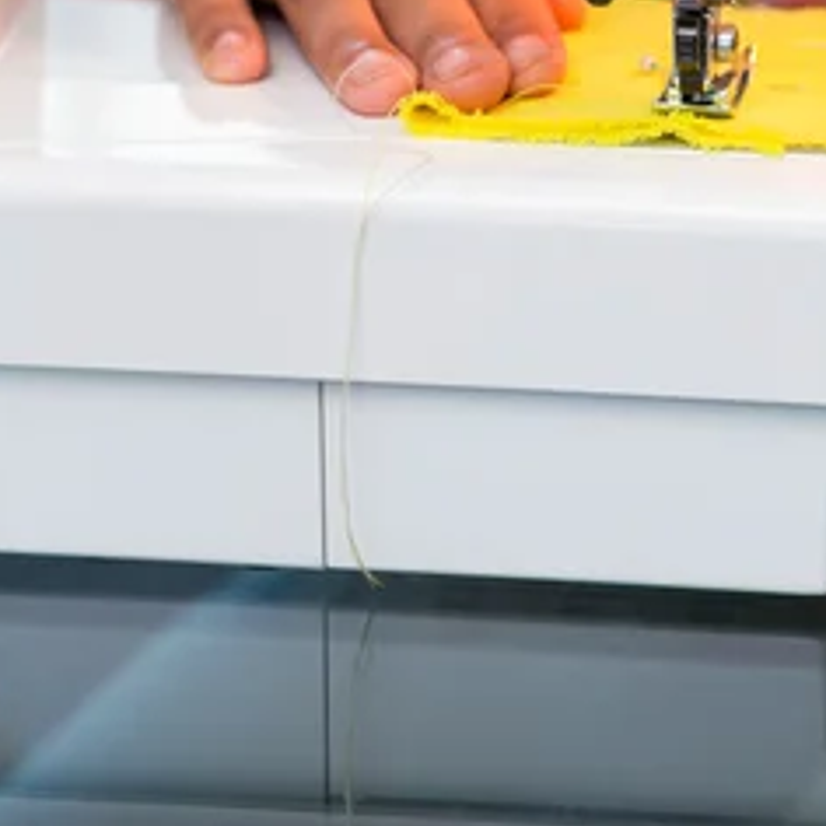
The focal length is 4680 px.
Tell me the distance between the camera and the thread at (x=351, y=351).
Options: 16.0 inches | 31.8 inches
31.8 inches
